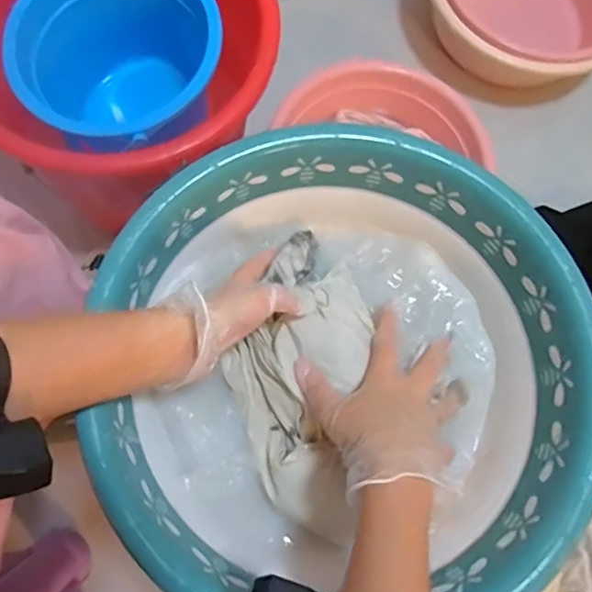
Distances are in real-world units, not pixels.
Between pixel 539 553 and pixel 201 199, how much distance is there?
344 millimetres

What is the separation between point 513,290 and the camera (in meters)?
0.47

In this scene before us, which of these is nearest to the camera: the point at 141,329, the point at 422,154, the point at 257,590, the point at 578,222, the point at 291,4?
the point at 257,590

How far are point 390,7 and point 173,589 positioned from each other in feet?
3.22

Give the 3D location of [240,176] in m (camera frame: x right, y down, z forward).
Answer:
(-0.045, -0.096, 0.447)

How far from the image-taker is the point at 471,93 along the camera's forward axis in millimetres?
965

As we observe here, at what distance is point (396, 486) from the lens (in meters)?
0.36

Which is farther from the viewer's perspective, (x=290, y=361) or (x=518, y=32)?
(x=518, y=32)

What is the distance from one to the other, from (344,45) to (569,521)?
0.87m

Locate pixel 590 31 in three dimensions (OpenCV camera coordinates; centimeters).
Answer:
(48.9, -44.2, 97.1)

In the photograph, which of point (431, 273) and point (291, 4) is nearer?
point (431, 273)

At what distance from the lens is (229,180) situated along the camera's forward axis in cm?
44.4

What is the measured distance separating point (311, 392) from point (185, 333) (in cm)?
12.2

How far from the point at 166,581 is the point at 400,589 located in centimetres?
14.2

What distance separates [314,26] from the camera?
38.92 inches

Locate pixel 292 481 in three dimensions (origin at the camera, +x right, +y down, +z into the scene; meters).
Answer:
(-0.004, 0.147, 0.451)

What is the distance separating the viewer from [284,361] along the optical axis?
462 millimetres

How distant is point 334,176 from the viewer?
0.48 meters

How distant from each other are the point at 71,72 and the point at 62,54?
2.6cm

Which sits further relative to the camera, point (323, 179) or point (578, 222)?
point (578, 222)

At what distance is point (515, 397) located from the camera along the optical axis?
0.50m

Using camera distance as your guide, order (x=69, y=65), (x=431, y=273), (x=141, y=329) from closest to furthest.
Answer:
(x=141, y=329) → (x=431, y=273) → (x=69, y=65)

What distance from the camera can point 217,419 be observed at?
46.0 centimetres
